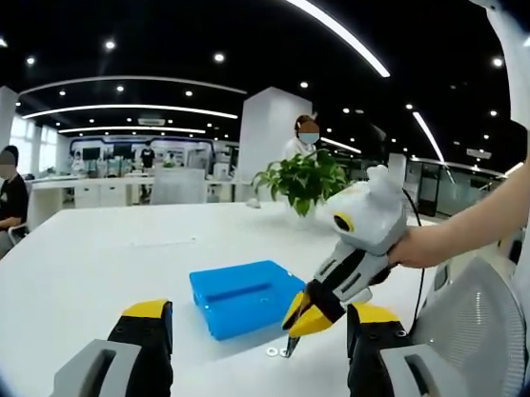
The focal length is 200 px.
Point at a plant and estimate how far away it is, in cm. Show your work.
Location: (309, 178)
Endpoints: (284, 160), (315, 203)
Apparent span = √((315 - 284)² + (203 - 160)²) = 53 px
Real span ≈ 21.8 cm
Distance from the camera = focal length · real span / apparent span = 200 · 21.8 / 53 = 82.3 cm
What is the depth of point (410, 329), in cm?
23.1
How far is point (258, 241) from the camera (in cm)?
65.3
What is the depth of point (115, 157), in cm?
401.3
